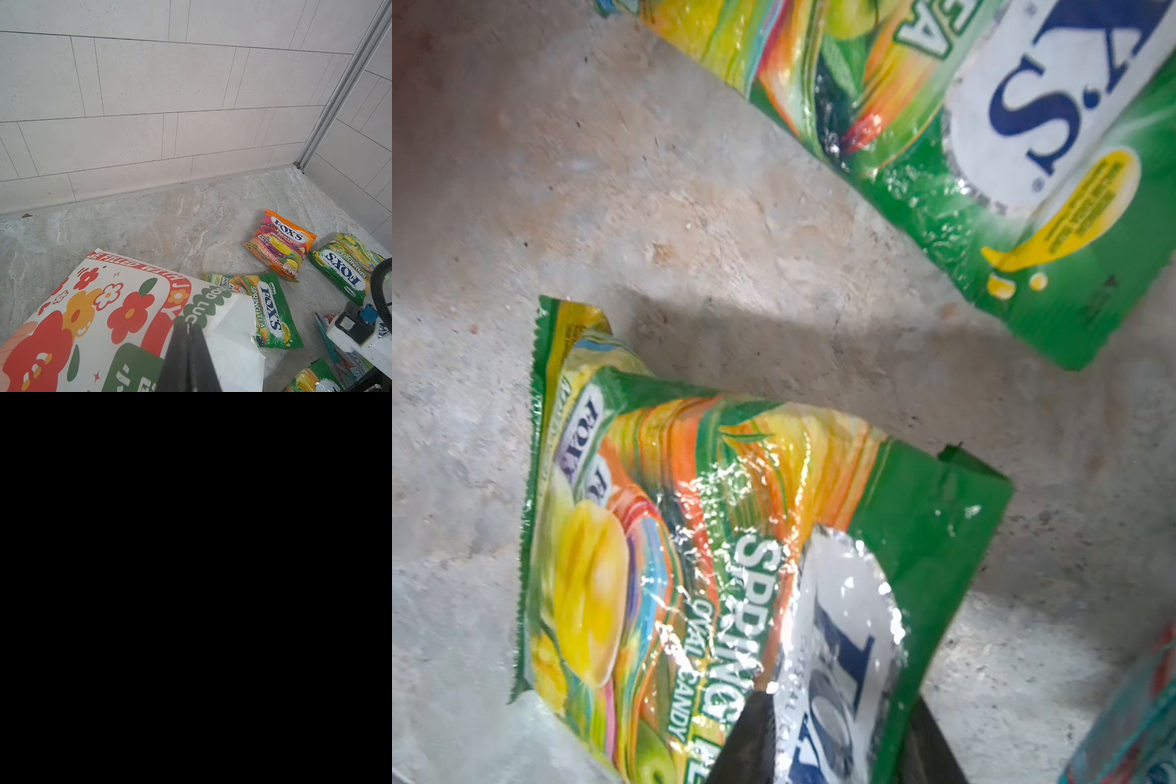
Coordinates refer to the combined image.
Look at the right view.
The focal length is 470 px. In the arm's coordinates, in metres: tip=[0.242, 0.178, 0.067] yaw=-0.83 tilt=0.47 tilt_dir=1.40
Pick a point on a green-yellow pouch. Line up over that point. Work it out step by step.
Green-yellow pouch: at (692, 565)
Going straight down, the gripper lands at: (878, 605)
Gap right in the picture: about -0.036 m
Gap up in the picture: about 0.022 m
Picture right, in the arm's axes = (cos(yaw), sin(yaw)) = (cos(-0.83), sin(-0.83)) = (0.675, -0.738)
Picture up, in the arm's axes = (-sin(yaw), cos(yaw)) = (0.738, 0.675)
Move = gap right * picture right + gap up * picture up = -0.036 * (0.675, -0.738) + 0.022 * (0.738, 0.675) = (-0.008, 0.041) m
Goal = tip + move = (0.242, 0.178) + (-0.008, 0.041) = (0.234, 0.219) m
Length of the move = sqrt((-0.008)^2 + 0.041^2) = 0.042 m
Lined up before moving (within 0.02 m)? 0.042 >= 0.02, so no
